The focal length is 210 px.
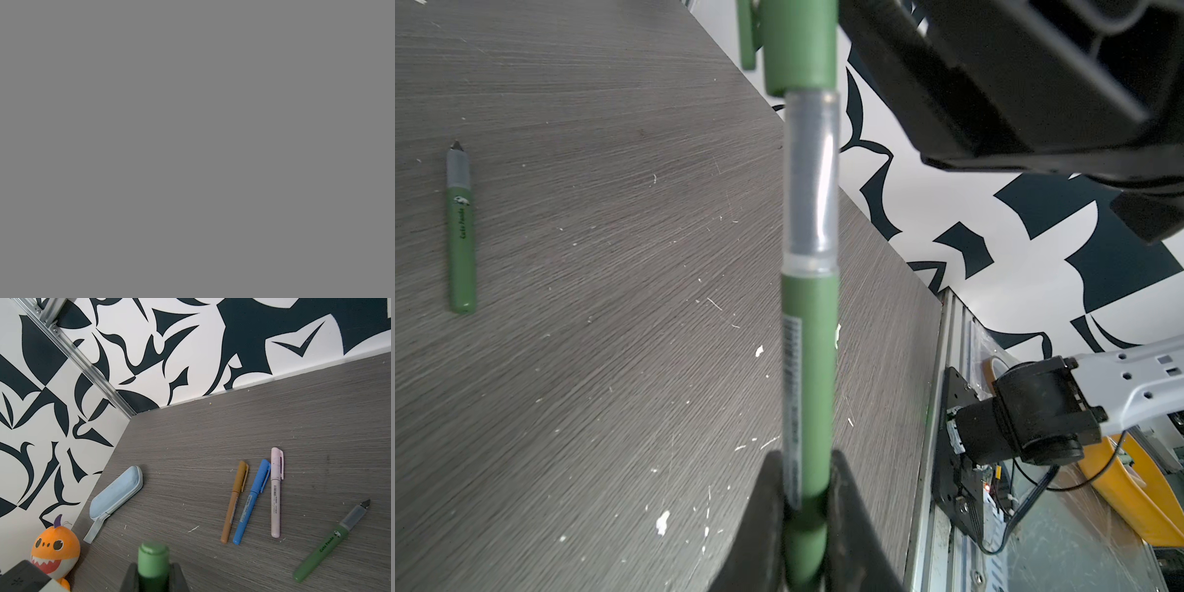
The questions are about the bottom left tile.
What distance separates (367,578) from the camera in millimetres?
251

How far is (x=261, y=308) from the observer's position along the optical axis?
0.43 metres

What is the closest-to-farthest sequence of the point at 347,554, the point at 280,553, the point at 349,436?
the point at 347,554
the point at 280,553
the point at 349,436

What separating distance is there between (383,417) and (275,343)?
0.747 ft

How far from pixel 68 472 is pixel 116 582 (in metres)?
0.41

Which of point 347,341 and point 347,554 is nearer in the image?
point 347,554

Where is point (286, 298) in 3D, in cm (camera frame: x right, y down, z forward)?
(15.3, -23.7, 41.3)

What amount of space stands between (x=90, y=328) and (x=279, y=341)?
1.648 ft

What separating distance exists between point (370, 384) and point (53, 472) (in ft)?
2.54

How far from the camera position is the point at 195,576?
1.091 feet

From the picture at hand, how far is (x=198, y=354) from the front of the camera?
1.803 feet

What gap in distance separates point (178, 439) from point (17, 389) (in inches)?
19.37

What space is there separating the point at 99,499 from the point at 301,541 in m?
0.45

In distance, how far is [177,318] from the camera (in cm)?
49.4

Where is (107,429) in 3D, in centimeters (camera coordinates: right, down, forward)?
(-34.5, -5.6, 76.8)

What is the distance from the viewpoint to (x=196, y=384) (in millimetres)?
629

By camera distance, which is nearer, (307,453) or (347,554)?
(347,554)

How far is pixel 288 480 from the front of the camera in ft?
1.16

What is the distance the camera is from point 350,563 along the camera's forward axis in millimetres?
264

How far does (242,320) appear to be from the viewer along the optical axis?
0.46 metres

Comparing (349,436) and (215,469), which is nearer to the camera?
(349,436)

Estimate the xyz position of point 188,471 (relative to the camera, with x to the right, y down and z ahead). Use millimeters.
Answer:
(-20, 57, 477)

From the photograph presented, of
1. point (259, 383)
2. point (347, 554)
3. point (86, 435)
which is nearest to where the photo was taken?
point (347, 554)
